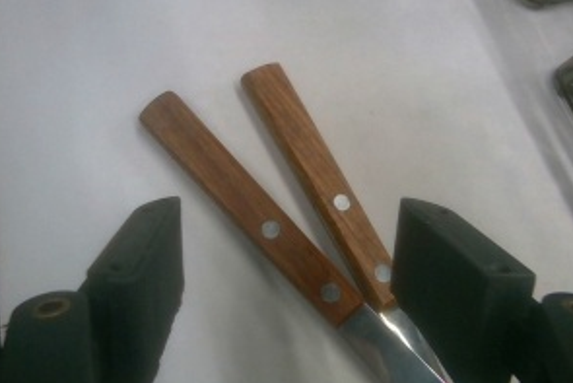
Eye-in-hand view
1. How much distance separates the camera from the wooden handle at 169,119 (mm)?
The depth is 145 mm.
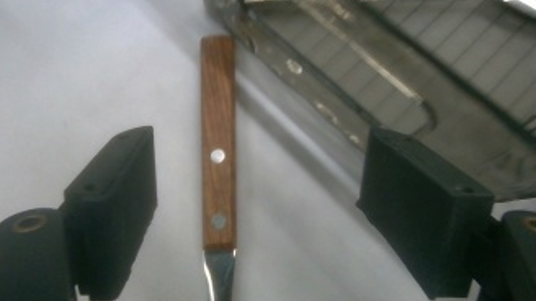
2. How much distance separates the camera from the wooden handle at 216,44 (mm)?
The depth is 168 mm.
